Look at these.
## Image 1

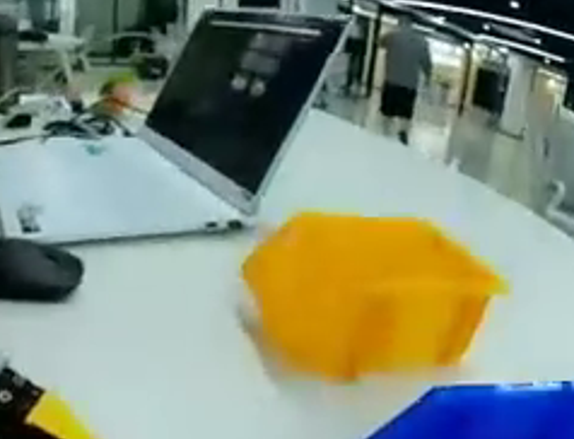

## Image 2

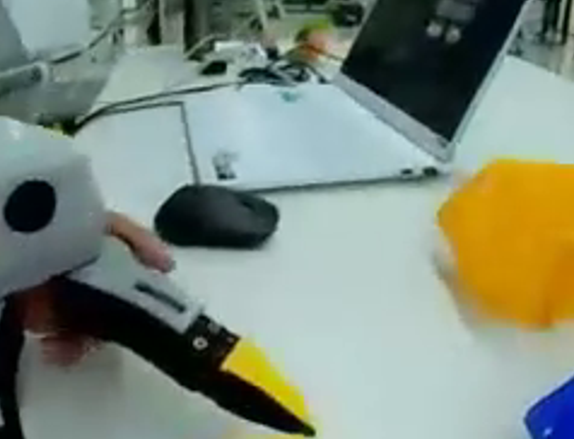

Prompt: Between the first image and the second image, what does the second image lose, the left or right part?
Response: right

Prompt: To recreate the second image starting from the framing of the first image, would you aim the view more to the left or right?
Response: left

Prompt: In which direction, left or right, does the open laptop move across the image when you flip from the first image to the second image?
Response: right

